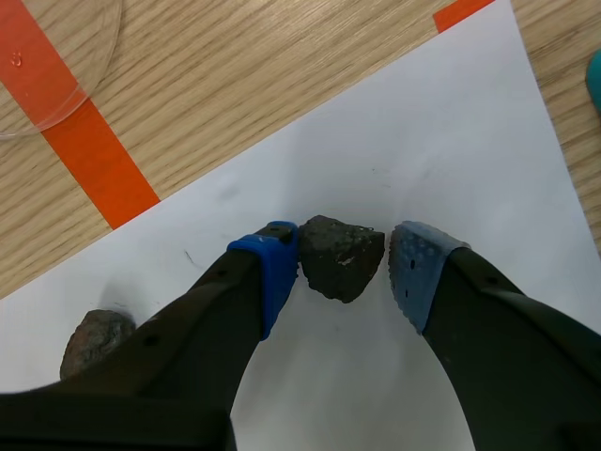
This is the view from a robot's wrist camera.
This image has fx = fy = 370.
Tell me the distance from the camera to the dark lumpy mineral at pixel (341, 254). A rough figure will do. 117 millimeters
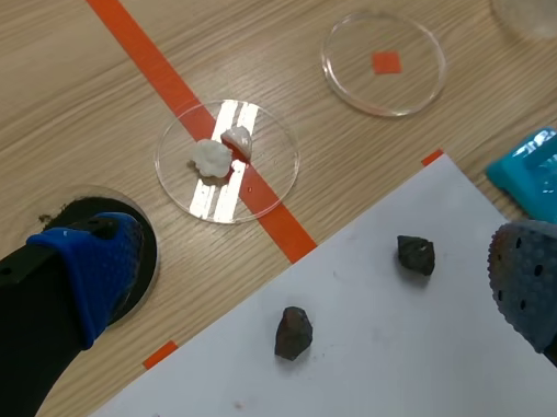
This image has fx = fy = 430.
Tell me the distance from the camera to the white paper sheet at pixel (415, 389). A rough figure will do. 241 millimeters
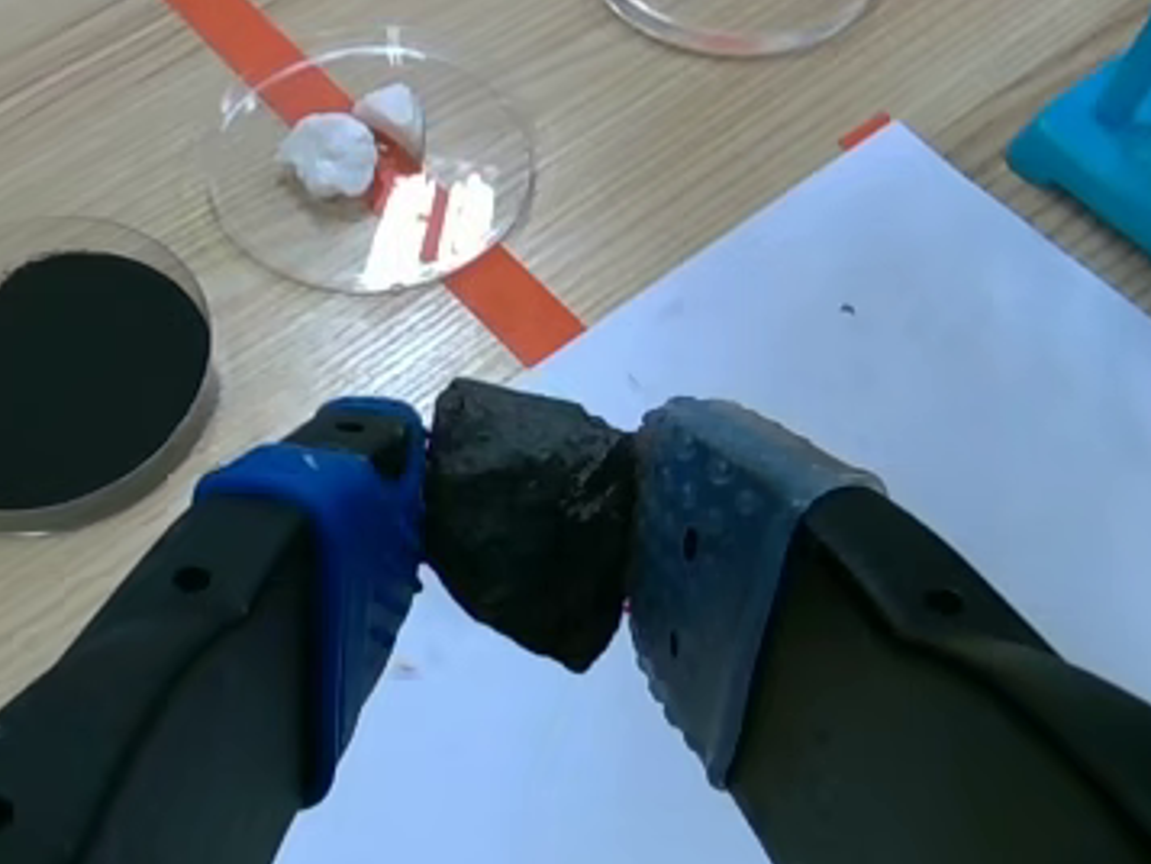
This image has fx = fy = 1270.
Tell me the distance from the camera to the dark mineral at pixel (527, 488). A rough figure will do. 148 millimeters
